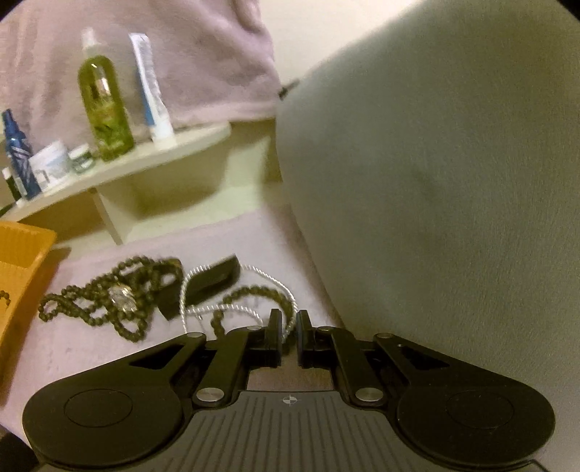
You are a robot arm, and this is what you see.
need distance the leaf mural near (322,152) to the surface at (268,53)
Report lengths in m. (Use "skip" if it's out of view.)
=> skip
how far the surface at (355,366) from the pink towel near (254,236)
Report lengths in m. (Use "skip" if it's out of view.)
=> 0.204
